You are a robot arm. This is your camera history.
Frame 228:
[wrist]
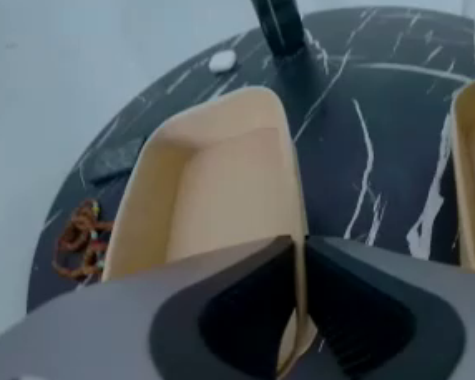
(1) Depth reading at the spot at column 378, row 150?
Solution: Around 22.3 centimetres
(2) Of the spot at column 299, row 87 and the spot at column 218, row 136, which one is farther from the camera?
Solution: The spot at column 299, row 87
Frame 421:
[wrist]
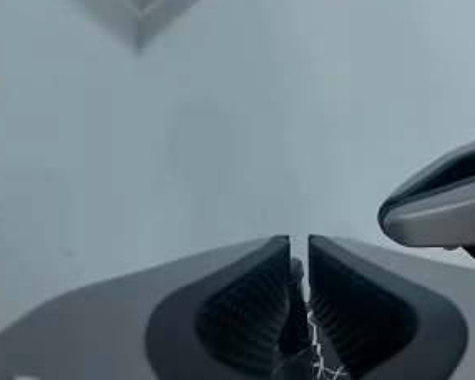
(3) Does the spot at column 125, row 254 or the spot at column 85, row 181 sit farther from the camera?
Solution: The spot at column 125, row 254
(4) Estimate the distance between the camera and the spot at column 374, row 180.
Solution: Around 80.8 centimetres
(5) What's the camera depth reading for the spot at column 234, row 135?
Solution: Around 85.7 centimetres
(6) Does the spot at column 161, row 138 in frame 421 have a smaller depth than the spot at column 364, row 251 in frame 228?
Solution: No
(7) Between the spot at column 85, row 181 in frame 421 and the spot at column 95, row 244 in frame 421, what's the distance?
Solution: Around 16.4 centimetres
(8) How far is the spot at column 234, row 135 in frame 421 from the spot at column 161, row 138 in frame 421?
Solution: Around 26.8 centimetres
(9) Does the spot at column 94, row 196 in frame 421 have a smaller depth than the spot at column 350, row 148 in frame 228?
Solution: No
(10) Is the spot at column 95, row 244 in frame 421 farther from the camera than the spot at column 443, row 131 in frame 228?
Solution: Yes
